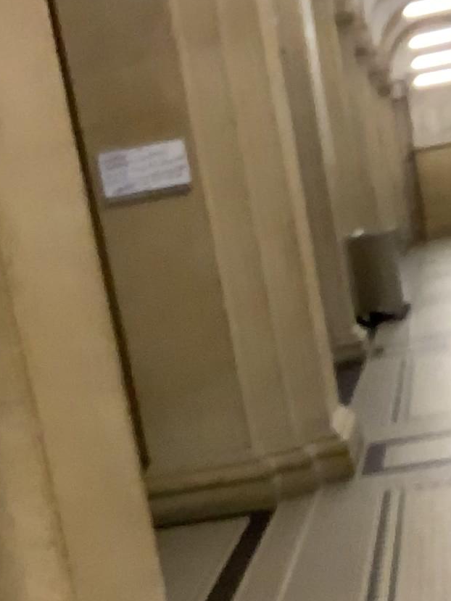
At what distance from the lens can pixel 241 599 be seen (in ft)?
14.0

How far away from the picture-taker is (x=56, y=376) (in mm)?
2137

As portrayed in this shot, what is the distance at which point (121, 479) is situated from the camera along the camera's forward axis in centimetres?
237

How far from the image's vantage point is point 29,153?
2181 mm
